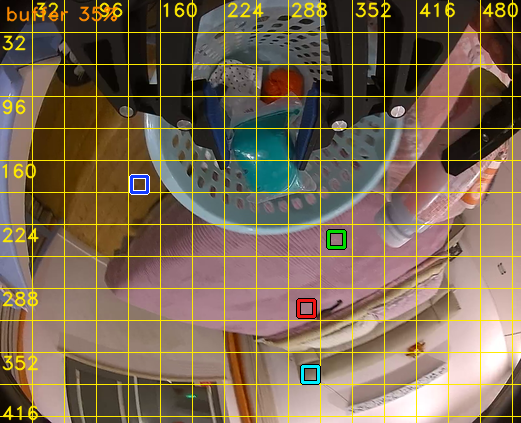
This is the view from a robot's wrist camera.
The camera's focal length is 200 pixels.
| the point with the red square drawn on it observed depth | 1102 millimeters |
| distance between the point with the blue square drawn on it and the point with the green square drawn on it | 935 millimeters |
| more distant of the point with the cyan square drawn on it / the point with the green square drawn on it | the point with the cyan square drawn on it |
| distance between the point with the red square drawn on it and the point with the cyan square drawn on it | 1310 millimeters |
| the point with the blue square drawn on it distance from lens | 880 millimeters |
